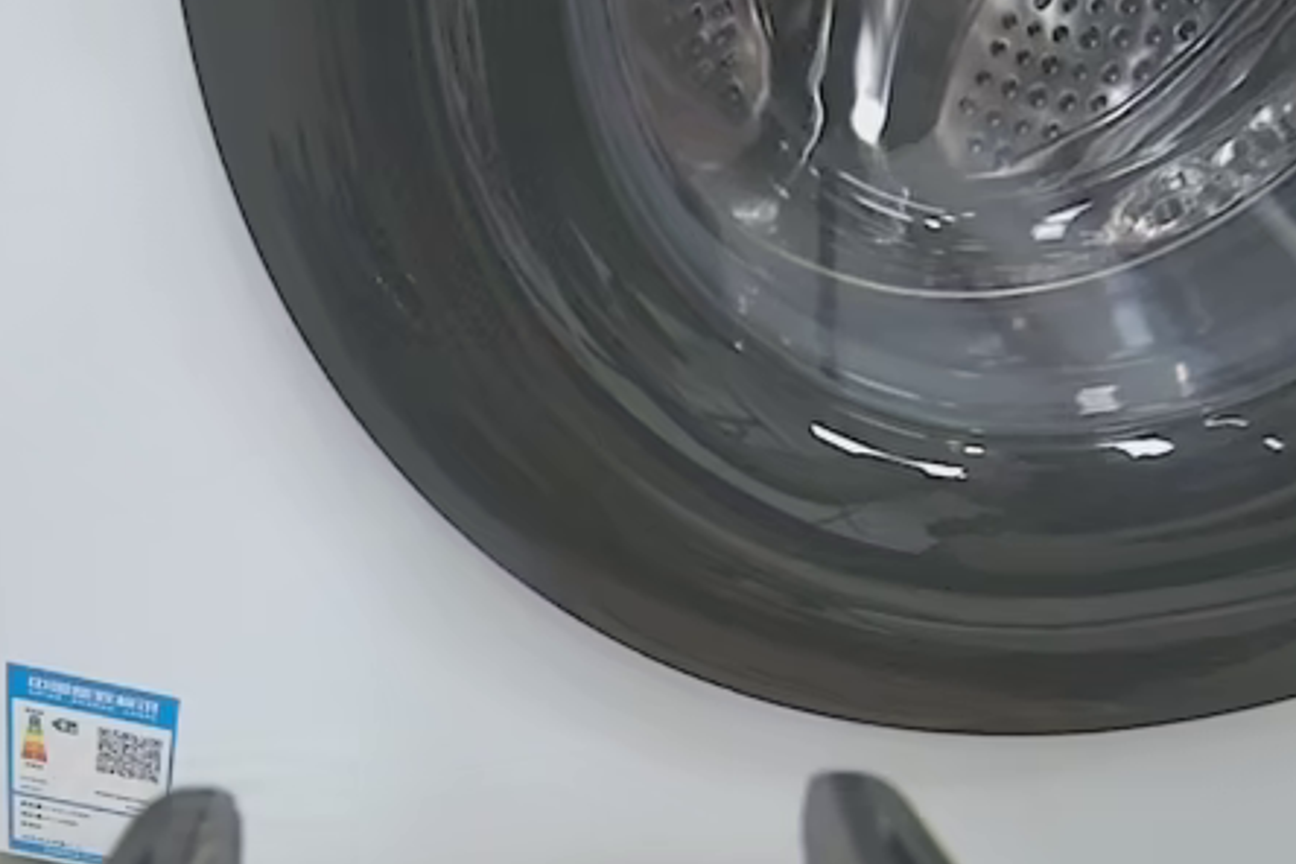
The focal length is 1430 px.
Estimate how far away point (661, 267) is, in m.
0.428
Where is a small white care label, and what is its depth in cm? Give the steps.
Pixel: (86, 737)
Edge pixels: (6, 761), (169, 777)
Apparent span = √((169 − 6)² + (777 − 761)²) = 164 px
True span ≈ 6.6 cm
Distance from the camera = focal length × true span / apparent span = 1430 × 6.6 / 164 = 57.5 cm
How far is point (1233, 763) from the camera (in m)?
0.537
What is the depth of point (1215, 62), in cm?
42.2
